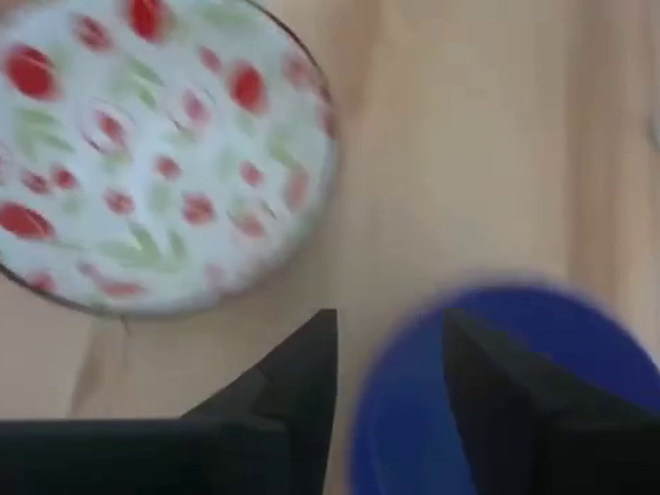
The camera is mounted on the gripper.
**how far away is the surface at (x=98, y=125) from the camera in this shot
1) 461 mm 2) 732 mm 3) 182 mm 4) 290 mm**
3

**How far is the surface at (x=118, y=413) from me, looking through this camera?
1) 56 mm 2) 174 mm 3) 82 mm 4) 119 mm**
2

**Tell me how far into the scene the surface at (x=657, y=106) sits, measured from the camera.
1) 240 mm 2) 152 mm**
1

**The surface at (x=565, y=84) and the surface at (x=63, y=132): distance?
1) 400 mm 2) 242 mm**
2

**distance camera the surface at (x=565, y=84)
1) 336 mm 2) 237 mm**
2

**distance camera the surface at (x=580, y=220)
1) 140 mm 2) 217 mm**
2

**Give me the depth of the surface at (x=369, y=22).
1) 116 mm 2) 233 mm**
2

